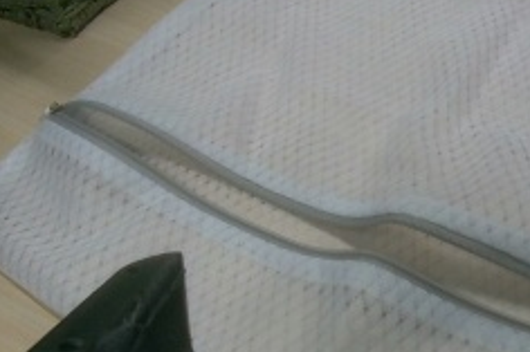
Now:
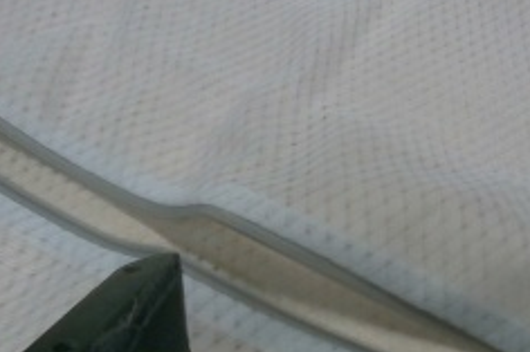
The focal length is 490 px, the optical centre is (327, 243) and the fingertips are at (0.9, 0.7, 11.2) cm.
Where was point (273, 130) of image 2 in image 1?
[434, 149]
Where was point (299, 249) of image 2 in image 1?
[482, 246]
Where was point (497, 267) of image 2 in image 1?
out of view
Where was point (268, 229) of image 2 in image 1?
[453, 231]
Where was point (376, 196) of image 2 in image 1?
out of view
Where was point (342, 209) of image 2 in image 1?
[516, 210]
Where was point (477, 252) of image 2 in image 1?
out of view
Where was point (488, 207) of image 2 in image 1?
out of view
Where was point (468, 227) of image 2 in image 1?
out of view
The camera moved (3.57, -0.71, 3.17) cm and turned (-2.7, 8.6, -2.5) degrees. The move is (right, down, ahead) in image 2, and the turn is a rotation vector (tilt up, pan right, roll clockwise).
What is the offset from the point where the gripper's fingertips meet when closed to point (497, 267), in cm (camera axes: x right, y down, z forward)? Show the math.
Match in image 1: out of view, so can't triangulate
Estimated depth: about 15.8 cm
Right of the camera = (x - centre x) * depth / focal length = (497 - 327) * 15.8 / 490 = 5.5 cm
Down from the camera = (y - centre y) * depth / focal length = (267 - 243) * 15.8 / 490 = 0.8 cm
From the fingertips = (right, down, depth) - fingertips = (5.5, 0.8, 15.8) - (0.9, 0.7, 11.2) = (4.6, 0.1, 4.6) cm
Between the fingers? no
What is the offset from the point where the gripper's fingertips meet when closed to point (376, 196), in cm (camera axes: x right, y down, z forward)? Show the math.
Match in image 1: out of view, so can't triangulate
Estimated depth: about 17.1 cm
Right of the camera = (x - centre x) * depth / focal length = (376 - 327) * 17.1 / 490 = 1.7 cm
Down from the camera = (y - centre y) * depth / focal length = (196 - 243) * 17.1 / 490 = -1.6 cm
From the fingertips = (right, down, depth) - fingertips = (1.7, -1.6, 17.1) - (0.9, 0.7, 11.2) = (0.8, -2.3, 5.9) cm
Between the fingers? no
